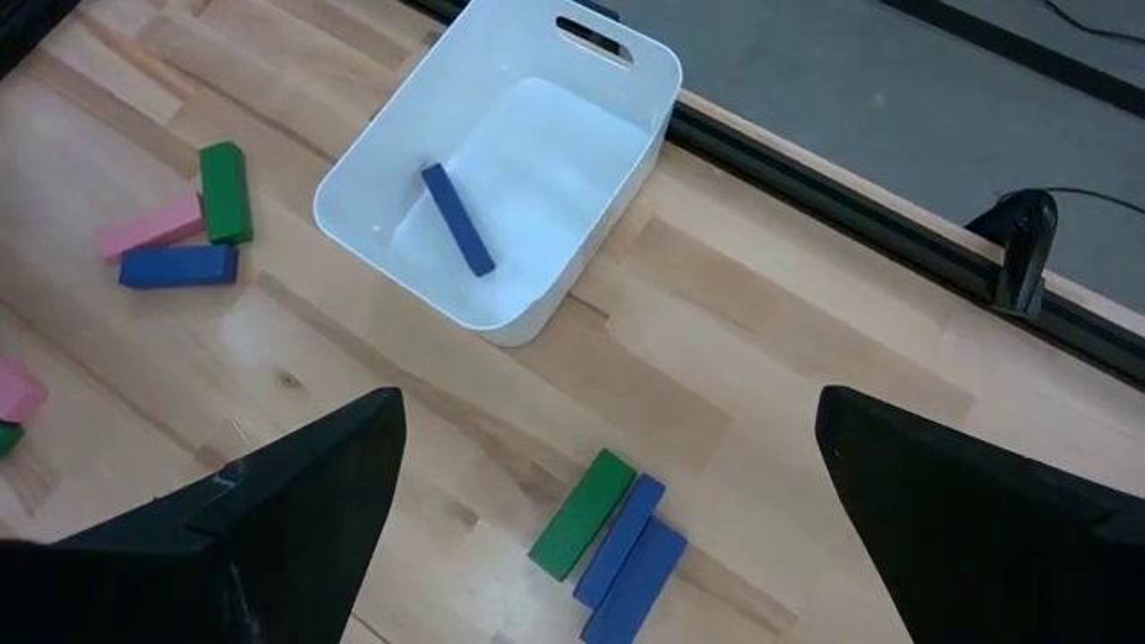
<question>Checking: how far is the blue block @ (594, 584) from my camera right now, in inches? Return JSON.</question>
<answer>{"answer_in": 12.2}</answer>
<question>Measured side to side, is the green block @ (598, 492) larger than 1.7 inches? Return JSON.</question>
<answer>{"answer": false}</answer>
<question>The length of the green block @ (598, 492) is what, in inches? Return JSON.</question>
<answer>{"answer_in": 2.9}</answer>
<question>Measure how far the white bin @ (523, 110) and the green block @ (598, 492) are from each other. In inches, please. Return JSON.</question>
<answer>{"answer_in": 10.4}</answer>
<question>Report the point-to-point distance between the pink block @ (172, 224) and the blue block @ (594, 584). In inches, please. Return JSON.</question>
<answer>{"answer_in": 14.3}</answer>
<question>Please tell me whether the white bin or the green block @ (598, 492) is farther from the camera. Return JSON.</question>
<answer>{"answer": "white bin"}</answer>
